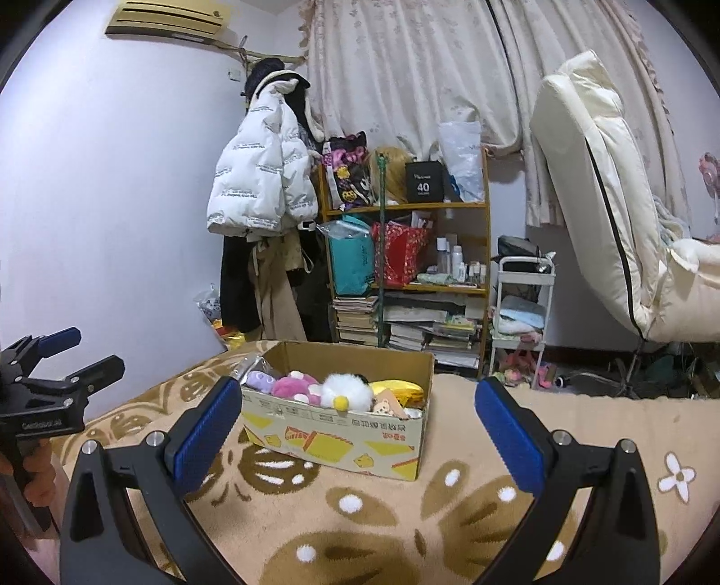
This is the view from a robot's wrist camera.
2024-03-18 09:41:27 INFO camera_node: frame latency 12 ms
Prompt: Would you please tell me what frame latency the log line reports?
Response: The log line reports a frame latency of 12 ms.

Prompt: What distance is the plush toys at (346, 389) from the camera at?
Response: 0.282m

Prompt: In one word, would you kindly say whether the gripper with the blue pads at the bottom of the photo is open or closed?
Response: Open

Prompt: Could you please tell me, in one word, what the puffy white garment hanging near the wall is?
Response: Jacket

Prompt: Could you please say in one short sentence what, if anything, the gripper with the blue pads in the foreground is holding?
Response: The gripper isn't holding anything.

